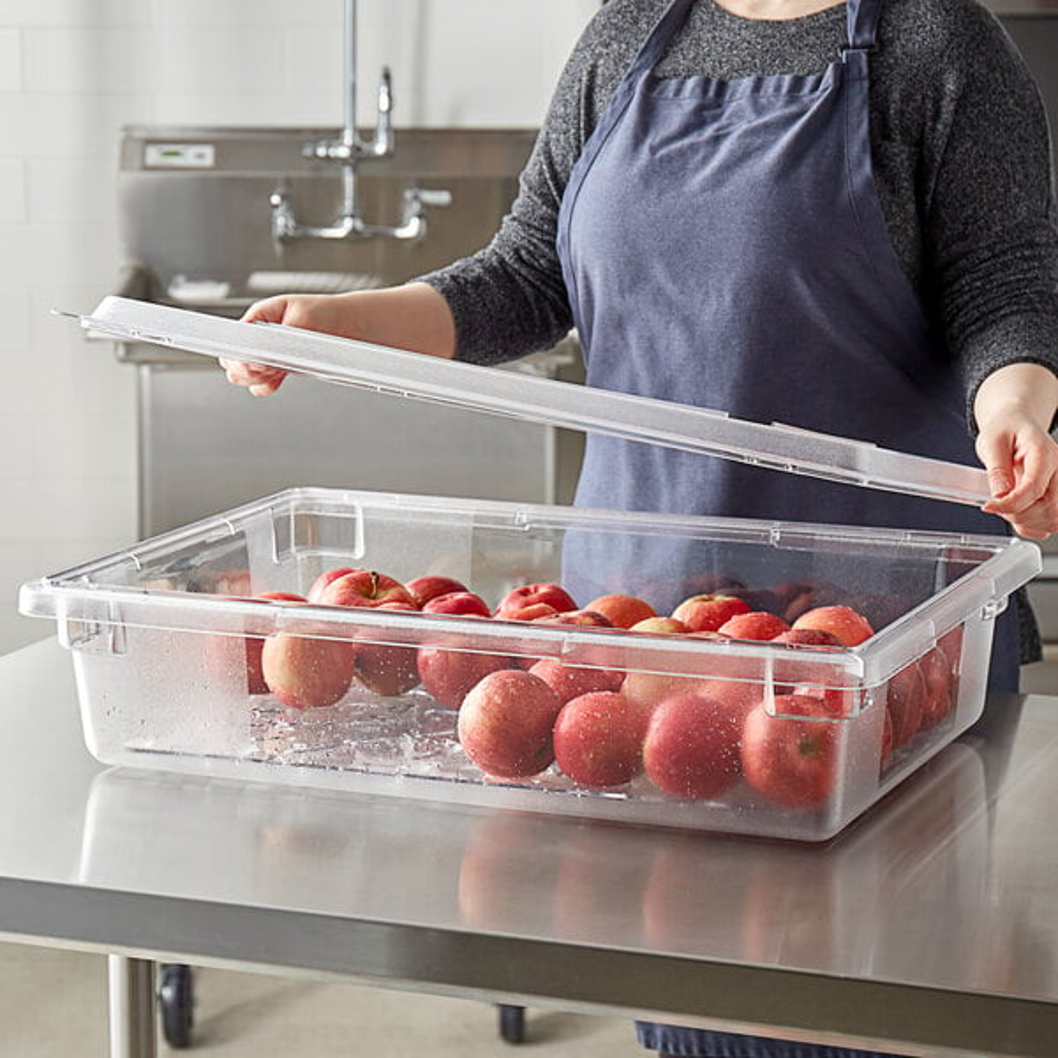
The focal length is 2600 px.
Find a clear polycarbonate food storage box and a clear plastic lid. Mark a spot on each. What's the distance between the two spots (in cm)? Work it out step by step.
Clear polycarbonate food storage box: at (543, 670), depth ≈ 169.1 cm
Clear plastic lid: at (538, 402), depth ≈ 175.4 cm
Offset across the image ≈ 17.8 cm
Depth offset = 175.4 − 169.1 = 6.3 cm
Straight-line distance = √(offset across the image² + depth offset²) = √(17.8² + 6.3²) = 18.9 cm
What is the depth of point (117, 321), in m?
1.80
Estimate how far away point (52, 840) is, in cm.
168.3
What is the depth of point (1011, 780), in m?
1.83
